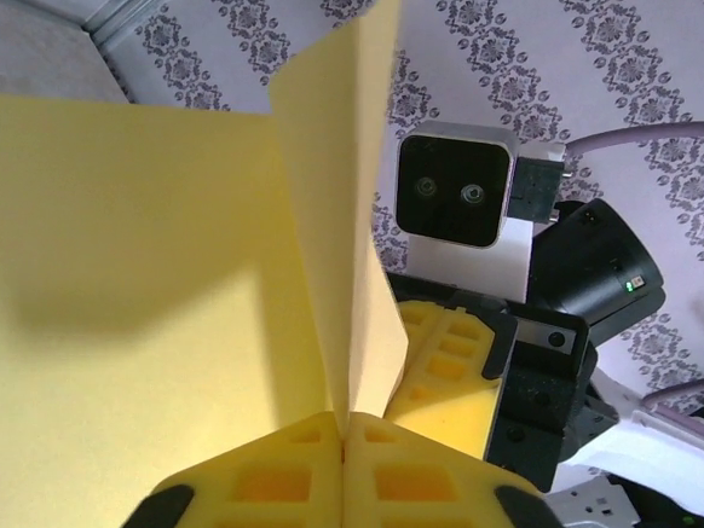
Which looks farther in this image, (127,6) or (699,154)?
(127,6)

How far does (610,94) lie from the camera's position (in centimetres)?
63.4

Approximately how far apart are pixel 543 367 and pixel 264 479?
147mm

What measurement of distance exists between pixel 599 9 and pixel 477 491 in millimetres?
726

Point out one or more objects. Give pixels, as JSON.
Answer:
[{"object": "sheet", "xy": [117, 283]}]

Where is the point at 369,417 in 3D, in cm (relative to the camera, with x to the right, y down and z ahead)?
(0.3, 2.8, 8.7)

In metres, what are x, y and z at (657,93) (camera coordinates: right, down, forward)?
(0.398, -0.222, 0.623)

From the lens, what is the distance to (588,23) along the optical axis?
2.042 ft

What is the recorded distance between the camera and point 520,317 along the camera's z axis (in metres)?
0.192

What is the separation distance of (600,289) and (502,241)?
8.2cm

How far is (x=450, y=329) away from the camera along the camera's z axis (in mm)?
164

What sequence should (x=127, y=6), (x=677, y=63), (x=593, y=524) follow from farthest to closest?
1. (x=127, y=6)
2. (x=677, y=63)
3. (x=593, y=524)

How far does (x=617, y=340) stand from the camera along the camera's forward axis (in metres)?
0.696

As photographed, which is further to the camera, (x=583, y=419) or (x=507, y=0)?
(x=507, y=0)

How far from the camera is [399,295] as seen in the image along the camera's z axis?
190 mm

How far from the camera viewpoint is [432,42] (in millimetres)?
662

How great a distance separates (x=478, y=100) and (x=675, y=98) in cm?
24.8

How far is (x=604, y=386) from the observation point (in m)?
0.335
